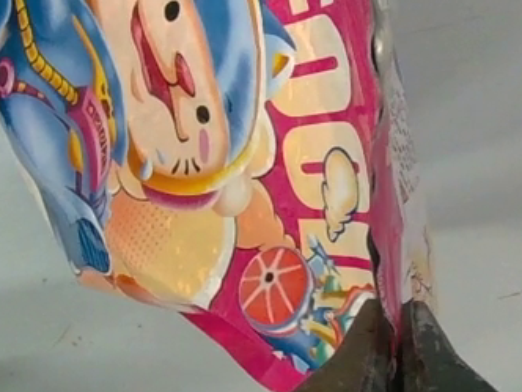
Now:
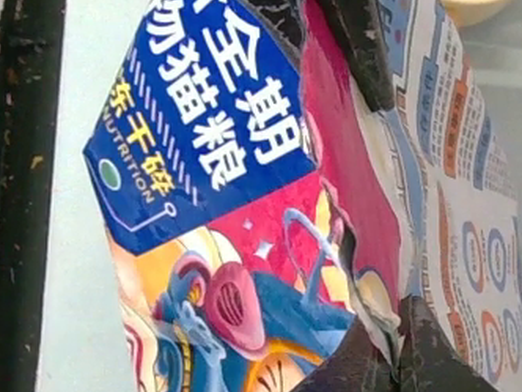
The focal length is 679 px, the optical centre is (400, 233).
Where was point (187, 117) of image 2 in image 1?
out of view
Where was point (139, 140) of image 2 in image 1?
out of view
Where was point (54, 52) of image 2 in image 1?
out of view
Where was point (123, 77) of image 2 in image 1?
out of view
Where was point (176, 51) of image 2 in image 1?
out of view
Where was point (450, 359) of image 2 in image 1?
on the gripper
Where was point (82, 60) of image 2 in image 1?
out of view
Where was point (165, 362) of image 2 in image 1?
out of view
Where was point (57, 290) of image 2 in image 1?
out of view
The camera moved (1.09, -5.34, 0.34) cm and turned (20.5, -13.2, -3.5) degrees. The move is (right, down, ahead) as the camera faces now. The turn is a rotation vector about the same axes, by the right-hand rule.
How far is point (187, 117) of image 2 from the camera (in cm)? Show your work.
Same point in image 1: out of view, so can't triangulate
Depth: about 20.5 cm
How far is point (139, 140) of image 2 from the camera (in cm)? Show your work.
Same point in image 1: out of view, so can't triangulate
Depth: about 22.1 cm
